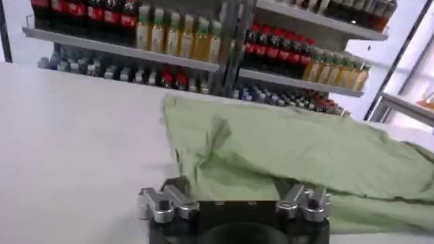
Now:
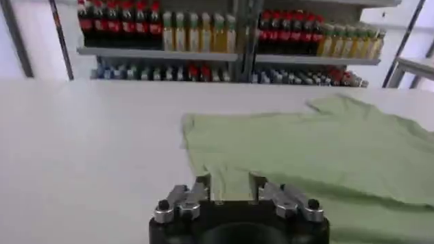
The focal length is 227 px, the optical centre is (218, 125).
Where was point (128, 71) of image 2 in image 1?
[89, 66]
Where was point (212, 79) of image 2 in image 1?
[188, 88]
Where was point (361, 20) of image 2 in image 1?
[347, 50]
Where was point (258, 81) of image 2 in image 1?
[239, 97]
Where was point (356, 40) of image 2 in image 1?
[342, 69]
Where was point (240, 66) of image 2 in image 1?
[222, 78]
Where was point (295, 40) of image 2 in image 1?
[283, 59]
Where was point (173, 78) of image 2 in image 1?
[143, 81]
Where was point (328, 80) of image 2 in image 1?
[312, 106]
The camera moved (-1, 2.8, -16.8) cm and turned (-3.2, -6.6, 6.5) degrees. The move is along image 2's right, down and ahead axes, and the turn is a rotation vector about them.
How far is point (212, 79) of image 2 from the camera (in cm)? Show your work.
Same point in image 1: (188, 88)
Lens distortion: small
Without the rotation = (188, 88) rotated by (3.2, 6.6, -6.5) degrees = (209, 77)
Shift in x = 209 - 212 = -3 px, too small to triangulate
Depth by eye ≈ 143.0 cm
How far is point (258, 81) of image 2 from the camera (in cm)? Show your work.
Same point in image 1: (239, 97)
Lens distortion: small
Without the rotation = (239, 97) rotated by (3.2, 6.6, -6.5) degrees = (262, 80)
Shift in x = 262 - 258 = 4 px, too small to triangulate
Depth by eye ≈ 153.5 cm
